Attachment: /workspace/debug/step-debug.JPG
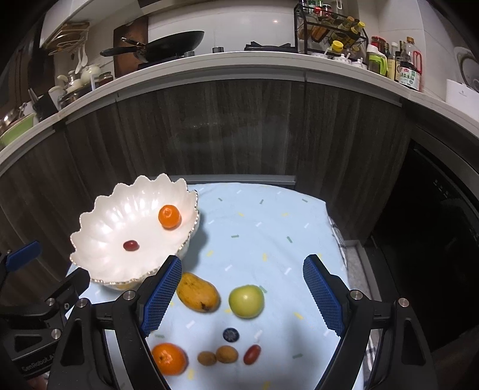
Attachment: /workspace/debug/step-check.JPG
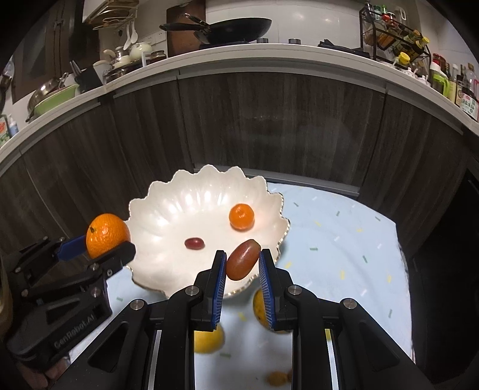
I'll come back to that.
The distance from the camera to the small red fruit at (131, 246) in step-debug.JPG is 11.8 in.
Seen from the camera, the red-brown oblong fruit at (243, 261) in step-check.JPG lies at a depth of 4.4 in.
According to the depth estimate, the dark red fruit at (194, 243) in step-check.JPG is 11.6 in from the camera.
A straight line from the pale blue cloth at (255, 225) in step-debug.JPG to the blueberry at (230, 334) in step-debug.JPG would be 8.3 in long.
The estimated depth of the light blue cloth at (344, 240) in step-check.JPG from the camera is 11.9 in.
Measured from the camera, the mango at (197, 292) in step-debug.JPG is 8.9 in away.
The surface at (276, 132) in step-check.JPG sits 18.9 in from the camera.
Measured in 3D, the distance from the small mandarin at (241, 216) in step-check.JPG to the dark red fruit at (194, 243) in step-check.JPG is 3.6 in.
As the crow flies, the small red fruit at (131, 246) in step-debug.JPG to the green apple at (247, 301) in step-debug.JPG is 9.4 in.
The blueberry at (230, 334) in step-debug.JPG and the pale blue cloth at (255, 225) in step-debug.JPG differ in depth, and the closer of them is the blueberry.
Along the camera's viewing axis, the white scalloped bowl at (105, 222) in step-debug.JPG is 13.2 in out.
